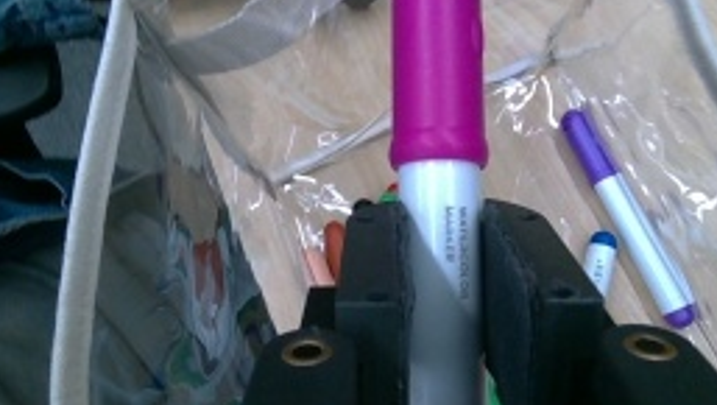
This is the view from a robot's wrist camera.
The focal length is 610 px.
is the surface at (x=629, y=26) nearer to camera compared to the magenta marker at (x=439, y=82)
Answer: no
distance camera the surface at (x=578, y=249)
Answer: Estimated at 13.3 inches.
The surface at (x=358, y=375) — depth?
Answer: Roughly 2.9 inches from the viewpoint.
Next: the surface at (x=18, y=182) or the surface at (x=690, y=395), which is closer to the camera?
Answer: The closer one is the surface at (x=690, y=395).
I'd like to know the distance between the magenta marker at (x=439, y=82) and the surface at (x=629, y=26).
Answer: They're about 12.6 inches apart.
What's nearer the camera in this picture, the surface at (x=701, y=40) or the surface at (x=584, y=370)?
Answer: The surface at (x=584, y=370) is nearer the lens.
